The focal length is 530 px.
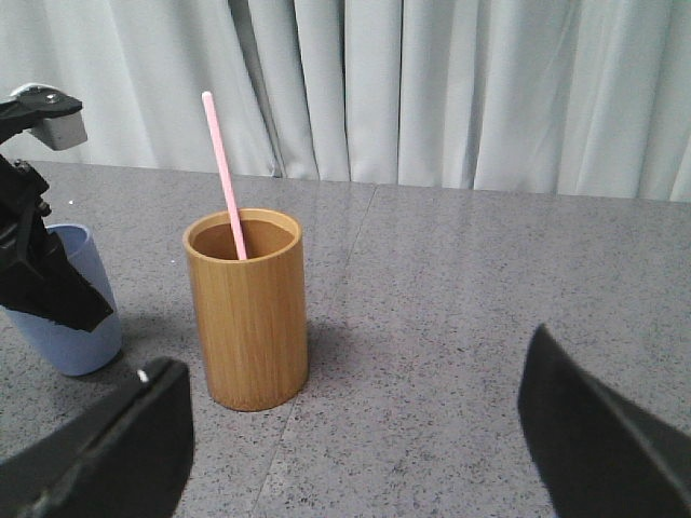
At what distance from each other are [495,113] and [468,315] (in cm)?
32.5

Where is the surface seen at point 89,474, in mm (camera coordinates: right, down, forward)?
(-35, 32, 75)

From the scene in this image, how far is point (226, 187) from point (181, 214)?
0.341m

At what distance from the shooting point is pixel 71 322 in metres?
0.369

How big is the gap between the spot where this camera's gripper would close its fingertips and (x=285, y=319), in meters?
0.259

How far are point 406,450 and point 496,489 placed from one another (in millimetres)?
61

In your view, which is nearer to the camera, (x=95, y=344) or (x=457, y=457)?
(x=457, y=457)

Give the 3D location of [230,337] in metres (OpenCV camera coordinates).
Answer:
(-0.076, 0.062, 0.364)

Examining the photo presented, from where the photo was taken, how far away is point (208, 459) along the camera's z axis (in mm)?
361

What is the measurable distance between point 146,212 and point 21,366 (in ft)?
0.986

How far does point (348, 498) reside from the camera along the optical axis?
1.097ft

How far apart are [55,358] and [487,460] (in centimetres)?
32.4

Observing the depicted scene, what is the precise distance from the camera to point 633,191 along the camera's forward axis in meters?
0.723

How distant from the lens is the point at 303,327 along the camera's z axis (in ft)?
1.322

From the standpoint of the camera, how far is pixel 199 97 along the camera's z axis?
78.0 cm

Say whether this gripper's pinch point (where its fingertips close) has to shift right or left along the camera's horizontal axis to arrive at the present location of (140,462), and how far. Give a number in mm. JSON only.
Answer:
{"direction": "left", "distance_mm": 37}

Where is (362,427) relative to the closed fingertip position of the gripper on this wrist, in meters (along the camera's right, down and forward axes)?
(0.012, 0.098, 0.266)

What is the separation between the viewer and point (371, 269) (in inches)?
22.66

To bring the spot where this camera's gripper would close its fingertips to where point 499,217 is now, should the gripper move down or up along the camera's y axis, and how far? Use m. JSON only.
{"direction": "up", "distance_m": 0.069}

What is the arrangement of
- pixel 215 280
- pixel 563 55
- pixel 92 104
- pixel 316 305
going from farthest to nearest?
pixel 92 104 → pixel 563 55 → pixel 316 305 → pixel 215 280

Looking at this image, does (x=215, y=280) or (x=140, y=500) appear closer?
(x=140, y=500)

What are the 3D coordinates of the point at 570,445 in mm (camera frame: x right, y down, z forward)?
(39, 34, 92)

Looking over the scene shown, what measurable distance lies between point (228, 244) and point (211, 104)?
103 mm

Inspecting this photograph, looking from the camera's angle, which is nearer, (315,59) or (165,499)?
(165,499)

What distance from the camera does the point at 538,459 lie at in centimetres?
10.6

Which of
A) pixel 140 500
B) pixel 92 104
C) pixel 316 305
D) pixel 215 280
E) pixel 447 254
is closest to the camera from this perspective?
pixel 140 500

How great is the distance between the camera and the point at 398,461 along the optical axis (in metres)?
0.357
